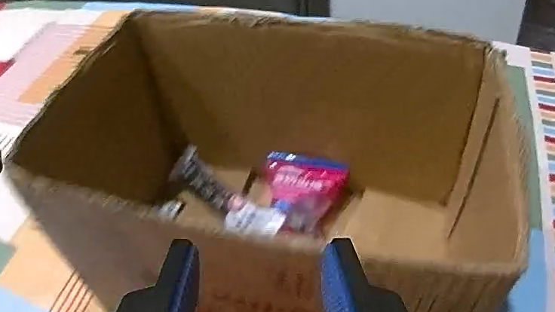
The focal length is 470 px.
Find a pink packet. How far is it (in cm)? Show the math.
Location: (305, 187)
Endpoints: (269, 187), (336, 199)
Size in the image = √((336 − 269)² + (199 − 187)²) = 68 px
True size ≈ 4.9 cm
Depth = focal length × true size / size in the image = 470 × 4.9 / 68 = 33.9 cm
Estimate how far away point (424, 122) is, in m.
0.285
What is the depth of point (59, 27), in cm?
63.6
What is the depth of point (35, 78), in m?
0.542
